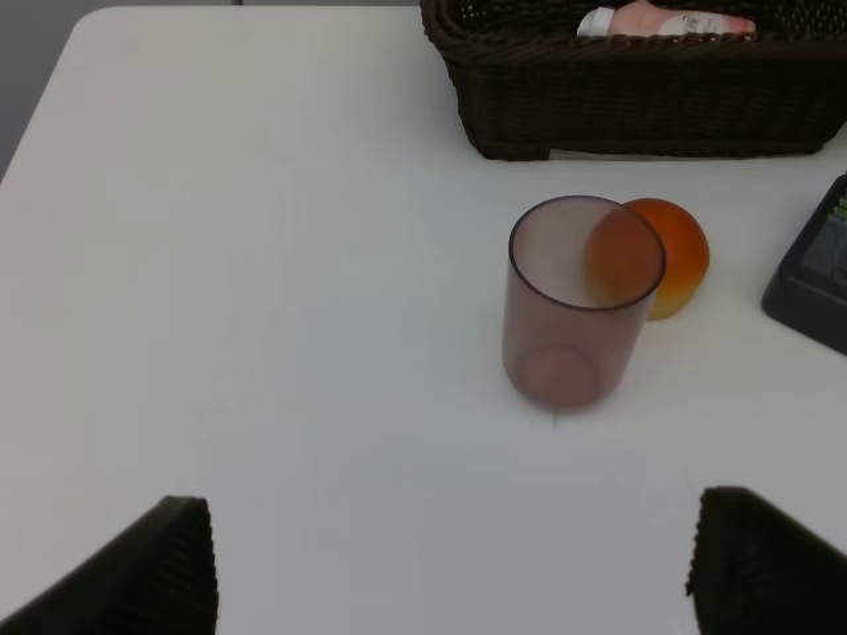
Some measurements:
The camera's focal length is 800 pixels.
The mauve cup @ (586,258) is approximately 0.065 m in width.
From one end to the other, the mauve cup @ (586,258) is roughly 0.110 m.
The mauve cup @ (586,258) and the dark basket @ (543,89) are 0.122 m apart.
